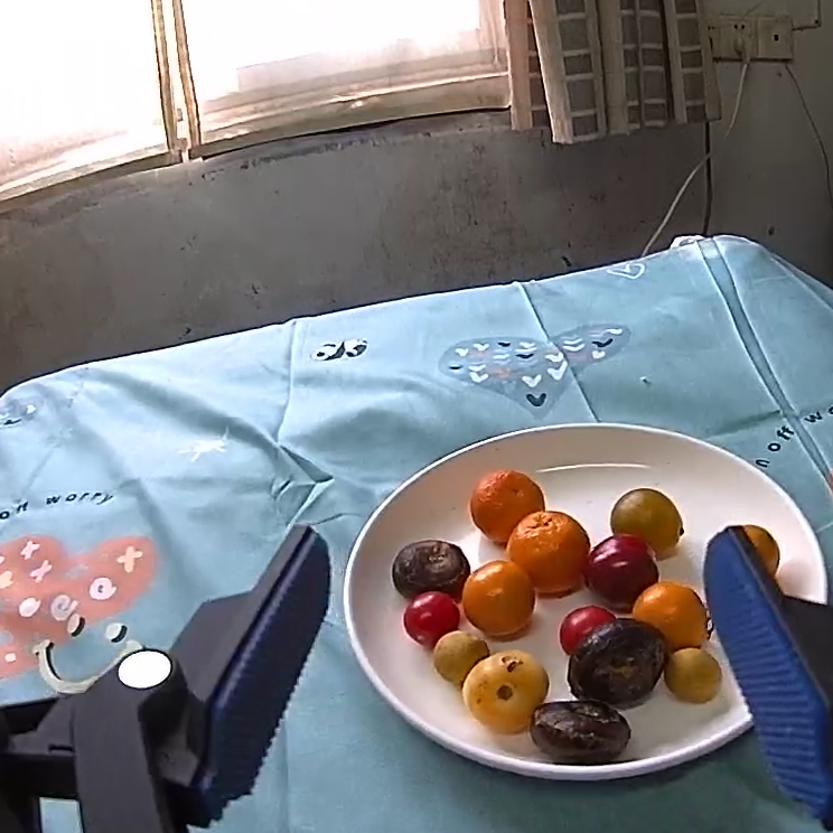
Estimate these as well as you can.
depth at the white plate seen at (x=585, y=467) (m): 0.45
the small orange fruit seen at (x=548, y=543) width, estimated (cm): 5
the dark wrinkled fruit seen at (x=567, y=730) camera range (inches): 10
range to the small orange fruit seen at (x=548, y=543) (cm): 36
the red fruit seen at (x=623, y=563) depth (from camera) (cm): 34
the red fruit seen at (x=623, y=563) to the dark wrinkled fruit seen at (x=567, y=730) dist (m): 0.10
